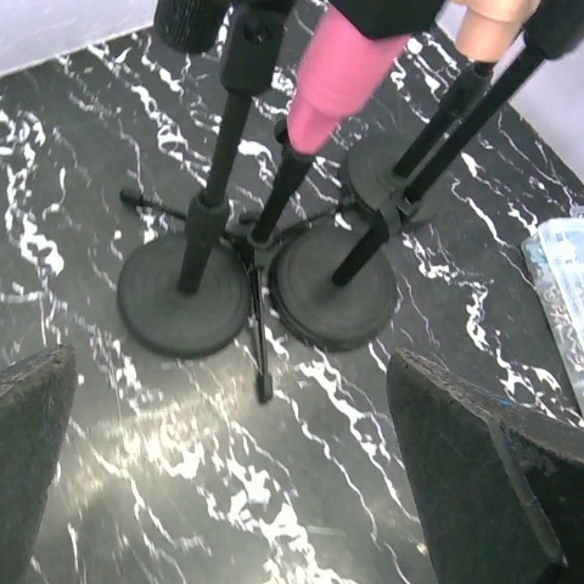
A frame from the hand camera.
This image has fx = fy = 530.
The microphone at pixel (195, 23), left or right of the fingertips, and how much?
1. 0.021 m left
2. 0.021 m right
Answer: 1
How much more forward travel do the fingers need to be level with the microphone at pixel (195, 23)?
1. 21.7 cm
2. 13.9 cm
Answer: 1
